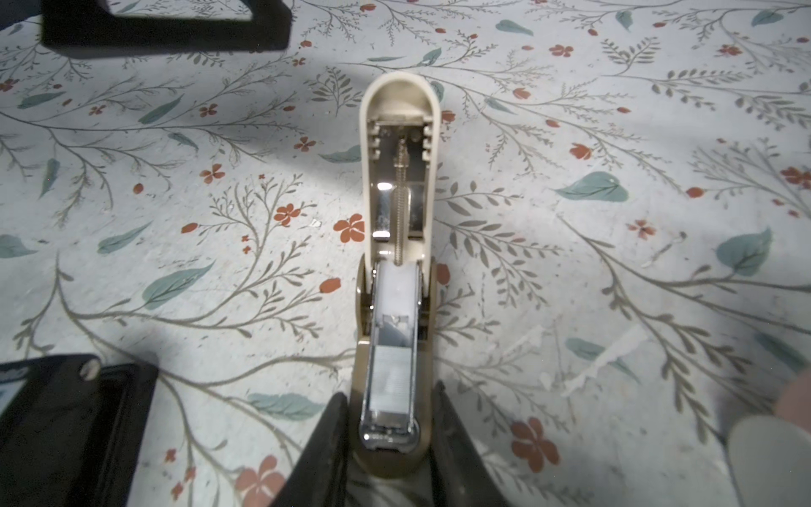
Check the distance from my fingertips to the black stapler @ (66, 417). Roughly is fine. Estimated at 9 cm.
